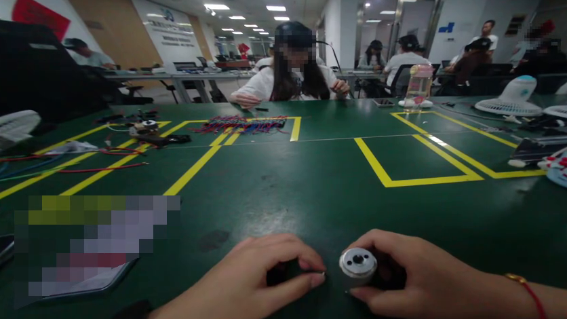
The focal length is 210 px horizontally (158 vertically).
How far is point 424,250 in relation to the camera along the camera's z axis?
0.157 meters

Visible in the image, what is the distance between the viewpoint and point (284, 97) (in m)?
1.165

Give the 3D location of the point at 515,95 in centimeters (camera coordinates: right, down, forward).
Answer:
(85.4, -32.1, 59.4)

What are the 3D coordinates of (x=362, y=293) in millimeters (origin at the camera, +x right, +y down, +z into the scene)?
(67, 153, 167)

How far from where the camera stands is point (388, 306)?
0.487 feet

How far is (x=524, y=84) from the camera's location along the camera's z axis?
574 millimetres

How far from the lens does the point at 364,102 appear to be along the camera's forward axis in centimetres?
95.4

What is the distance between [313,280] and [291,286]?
0.023 m

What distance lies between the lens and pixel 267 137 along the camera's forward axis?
0.637m

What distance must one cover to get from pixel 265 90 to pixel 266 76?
9.0 centimetres

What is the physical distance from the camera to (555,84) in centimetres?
117.2

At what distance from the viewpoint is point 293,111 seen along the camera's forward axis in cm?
118.3

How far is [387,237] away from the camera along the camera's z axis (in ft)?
0.573

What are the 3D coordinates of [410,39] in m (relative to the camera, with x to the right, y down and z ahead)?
(1.376, -1.762, 2.041)
